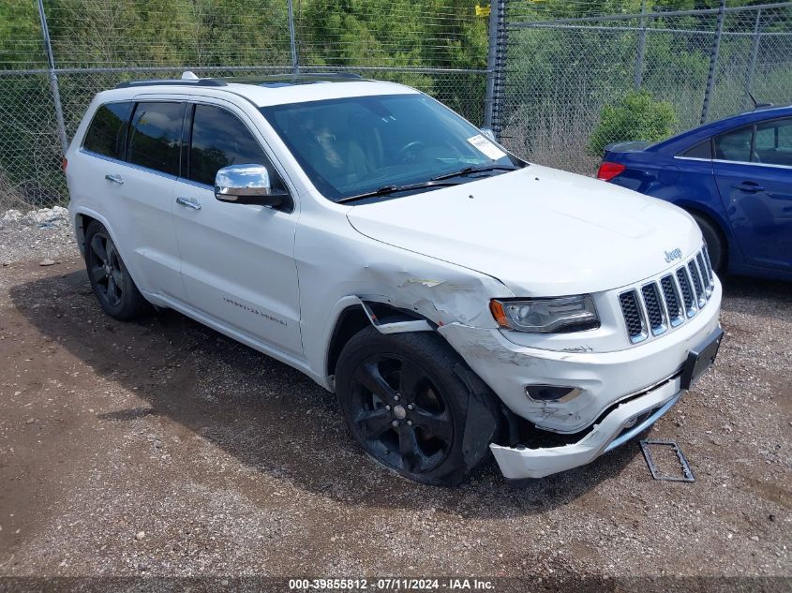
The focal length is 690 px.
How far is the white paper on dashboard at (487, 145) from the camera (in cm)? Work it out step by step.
Endpoints: (473, 136), (501, 158)
True span ≈ 23.2 cm
Span in the image = sqrt((501 - 473)^2 + (158 - 136)^2) = 36 px
Depth = focal length * true span / span in the image = 690 * 23.2 / 36 = 444.7 cm
